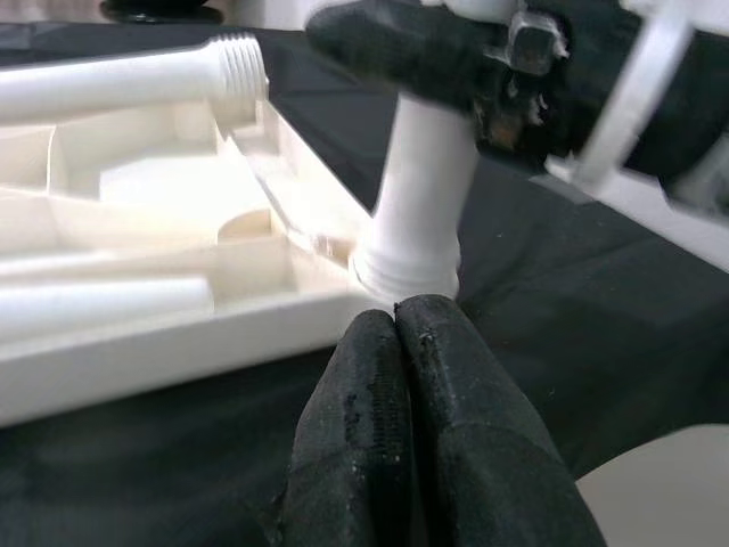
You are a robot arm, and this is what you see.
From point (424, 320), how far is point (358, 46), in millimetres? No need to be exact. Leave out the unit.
110
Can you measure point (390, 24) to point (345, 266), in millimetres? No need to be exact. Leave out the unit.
119
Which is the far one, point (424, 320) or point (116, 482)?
point (116, 482)
